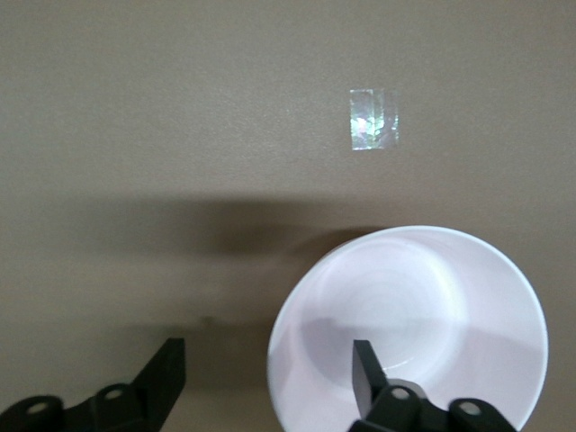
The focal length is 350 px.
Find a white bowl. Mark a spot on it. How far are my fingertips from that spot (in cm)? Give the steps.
Where the fingertips would meet: at (268, 351), depth ≈ 16.4 cm
White bowl: at (448, 314), depth ≈ 18.5 cm
Forward = object depth - fingertip depth = 18.5 - 16.4 = 2.1 cm
Right of the fingertips ≈ 9.4 cm
Down from the fingertips ≈ -1.2 cm
Straight-line distance = sqrt(forward^2 + right^2 + down^2) = sqrt(2.1^2 + 9.4^2 + (-1.2)^2) = 9.7 cm
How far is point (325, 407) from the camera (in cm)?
18.1
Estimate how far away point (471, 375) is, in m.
0.174
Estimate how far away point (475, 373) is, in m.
0.173
